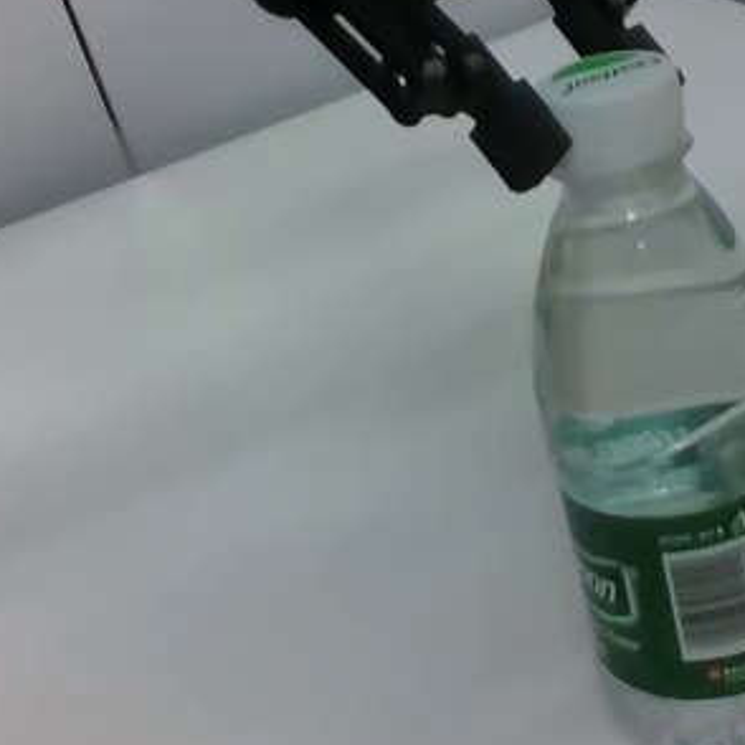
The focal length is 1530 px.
| the white cap aperture needed | 26mm |
